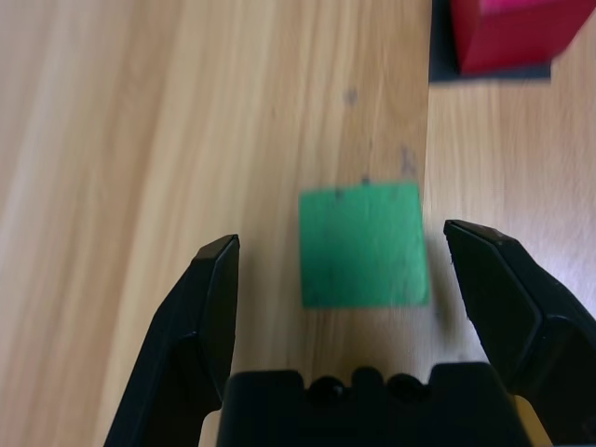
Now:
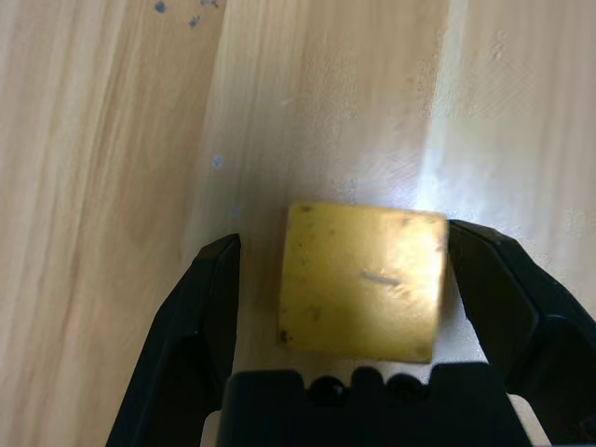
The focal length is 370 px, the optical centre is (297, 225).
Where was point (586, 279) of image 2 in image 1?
out of view
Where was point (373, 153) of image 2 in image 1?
hidden
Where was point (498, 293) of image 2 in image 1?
on the gripper
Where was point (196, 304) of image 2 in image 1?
on the gripper
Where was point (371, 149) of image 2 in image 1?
hidden
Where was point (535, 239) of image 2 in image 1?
out of view
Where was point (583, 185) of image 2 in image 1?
out of view
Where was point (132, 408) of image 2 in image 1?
on the gripper
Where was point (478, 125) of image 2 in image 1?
out of view
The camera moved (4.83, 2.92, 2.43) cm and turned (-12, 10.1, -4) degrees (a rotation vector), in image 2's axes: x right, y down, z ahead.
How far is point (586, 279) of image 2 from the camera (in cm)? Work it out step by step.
In image 1: out of view, so can't triangulate
Estimated depth ≈ 13.1 cm
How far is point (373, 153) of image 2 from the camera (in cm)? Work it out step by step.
In image 1: hidden, so can't triangulate
Estimated depth ≈ 13.9 cm
